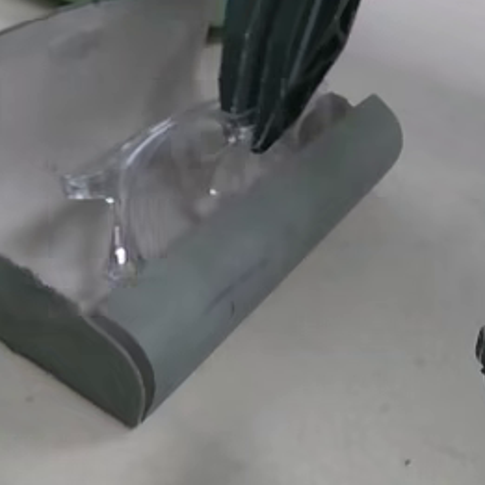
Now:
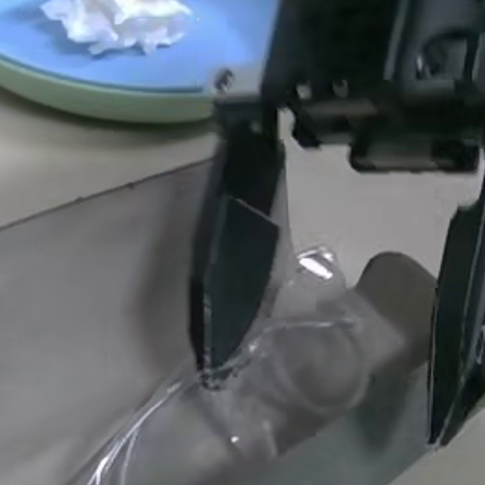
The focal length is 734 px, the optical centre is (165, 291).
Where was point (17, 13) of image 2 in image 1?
out of view
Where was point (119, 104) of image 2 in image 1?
hidden
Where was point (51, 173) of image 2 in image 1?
hidden
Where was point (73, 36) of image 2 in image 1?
out of view
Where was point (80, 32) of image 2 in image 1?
out of view
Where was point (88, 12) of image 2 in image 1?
out of view
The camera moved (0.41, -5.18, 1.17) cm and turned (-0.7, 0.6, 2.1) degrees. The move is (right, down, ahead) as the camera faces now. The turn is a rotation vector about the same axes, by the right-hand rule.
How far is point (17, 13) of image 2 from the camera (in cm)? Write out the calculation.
Match in image 1: out of view, so can't triangulate
Depth ~ 37.8 cm
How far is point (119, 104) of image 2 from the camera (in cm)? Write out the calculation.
Match in image 1: hidden, so can't triangulate
Depth ~ 29.7 cm
